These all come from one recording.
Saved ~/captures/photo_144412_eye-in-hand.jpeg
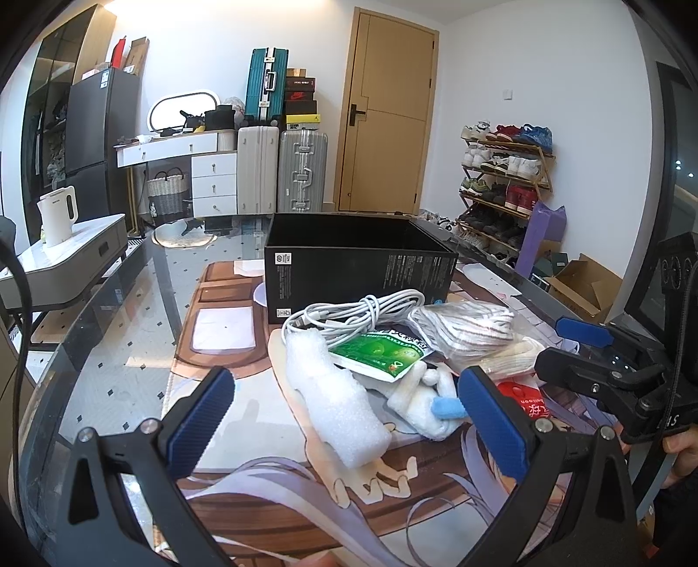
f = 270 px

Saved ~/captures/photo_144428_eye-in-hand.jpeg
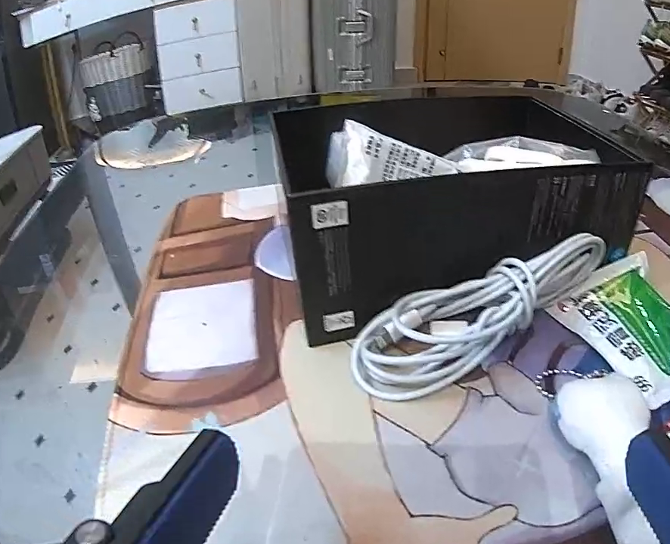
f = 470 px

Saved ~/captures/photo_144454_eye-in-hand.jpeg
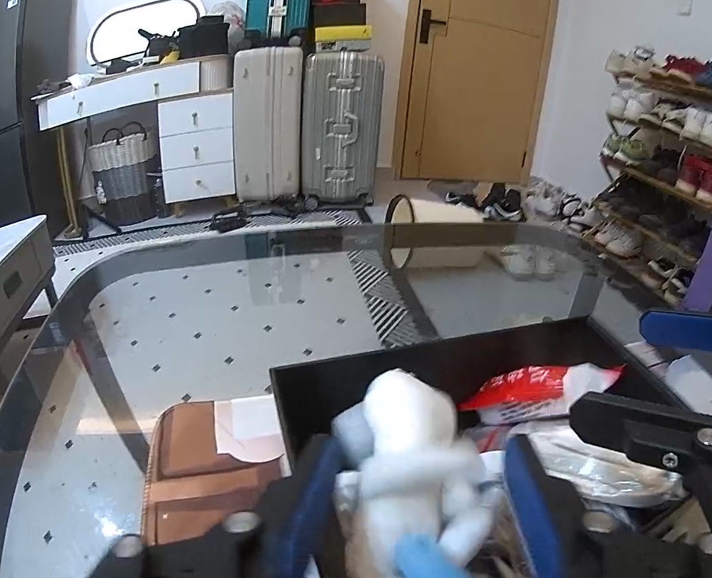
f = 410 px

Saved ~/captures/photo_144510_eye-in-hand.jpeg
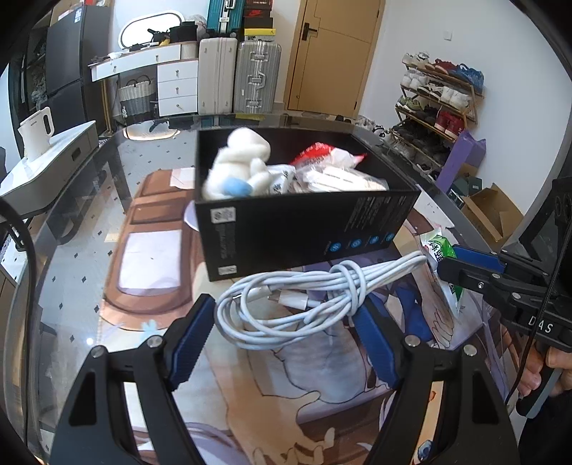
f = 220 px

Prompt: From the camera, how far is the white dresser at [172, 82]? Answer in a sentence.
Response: From where the picture was taken, the white dresser at [172, 82] is about 49.9 in away.

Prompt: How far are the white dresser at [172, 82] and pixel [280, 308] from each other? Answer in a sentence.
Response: Going straight from the white dresser at [172, 82] to pixel [280, 308] covers 76.4 in.

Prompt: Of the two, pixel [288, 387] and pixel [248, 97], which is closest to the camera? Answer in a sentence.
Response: Of the two, pixel [288, 387] and pixel [248, 97], the one nearest the camera is pixel [288, 387].

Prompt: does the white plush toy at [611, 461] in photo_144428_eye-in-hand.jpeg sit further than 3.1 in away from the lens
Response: yep

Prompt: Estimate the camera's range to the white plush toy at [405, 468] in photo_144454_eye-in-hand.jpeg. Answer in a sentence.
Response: The distance from the camera to the white plush toy at [405, 468] in photo_144454_eye-in-hand.jpeg is 4.5 in.

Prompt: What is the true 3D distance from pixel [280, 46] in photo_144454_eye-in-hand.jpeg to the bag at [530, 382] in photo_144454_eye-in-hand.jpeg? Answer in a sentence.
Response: Between pixel [280, 46] in photo_144454_eye-in-hand.jpeg and the bag at [530, 382] in photo_144454_eye-in-hand.jpeg, the distance is 71.0 in.

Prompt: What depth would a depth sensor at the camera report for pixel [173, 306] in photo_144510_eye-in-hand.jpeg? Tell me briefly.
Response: The depth of pixel [173, 306] in photo_144510_eye-in-hand.jpeg is 5.4 in.

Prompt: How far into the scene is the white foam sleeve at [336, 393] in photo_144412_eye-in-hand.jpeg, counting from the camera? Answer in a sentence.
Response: The estimated depth of the white foam sleeve at [336, 393] in photo_144412_eye-in-hand.jpeg from the camera is 5.1 in.

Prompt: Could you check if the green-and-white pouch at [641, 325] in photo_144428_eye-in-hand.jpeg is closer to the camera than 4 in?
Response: nope

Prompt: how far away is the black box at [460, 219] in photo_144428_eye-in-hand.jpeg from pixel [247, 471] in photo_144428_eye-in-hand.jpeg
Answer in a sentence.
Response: Measured in 3D, the distance from pixel [247, 471] in photo_144428_eye-in-hand.jpeg to the black box at [460, 219] in photo_144428_eye-in-hand.jpeg is 5.1 in.

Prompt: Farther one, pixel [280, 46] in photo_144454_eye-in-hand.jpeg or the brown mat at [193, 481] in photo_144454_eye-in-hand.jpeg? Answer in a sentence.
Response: Of pixel [280, 46] in photo_144454_eye-in-hand.jpeg and the brown mat at [193, 481] in photo_144454_eye-in-hand.jpeg, the more distant from the viewpoint is pixel [280, 46] in photo_144454_eye-in-hand.jpeg.

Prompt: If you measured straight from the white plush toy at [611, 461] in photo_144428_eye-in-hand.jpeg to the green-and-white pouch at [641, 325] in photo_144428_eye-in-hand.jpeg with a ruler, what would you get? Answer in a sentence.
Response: A string stretched from the white plush toy at [611, 461] in photo_144428_eye-in-hand.jpeg to the green-and-white pouch at [641, 325] in photo_144428_eye-in-hand.jpeg would measure 3.5 in.

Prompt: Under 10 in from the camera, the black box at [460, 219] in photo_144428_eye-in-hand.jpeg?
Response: yep

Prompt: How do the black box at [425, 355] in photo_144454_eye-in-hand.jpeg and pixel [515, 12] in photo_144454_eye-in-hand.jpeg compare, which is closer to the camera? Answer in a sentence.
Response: When the black box at [425, 355] in photo_144454_eye-in-hand.jpeg and pixel [515, 12] in photo_144454_eye-in-hand.jpeg are compared by distance to the camera, the closer is the black box at [425, 355] in photo_144454_eye-in-hand.jpeg.

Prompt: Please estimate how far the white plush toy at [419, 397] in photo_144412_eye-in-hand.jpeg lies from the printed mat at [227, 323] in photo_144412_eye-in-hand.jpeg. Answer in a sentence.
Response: The segment joining the white plush toy at [419, 397] in photo_144412_eye-in-hand.jpeg and the printed mat at [227, 323] in photo_144412_eye-in-hand.jpeg has a length of 7.0 in.

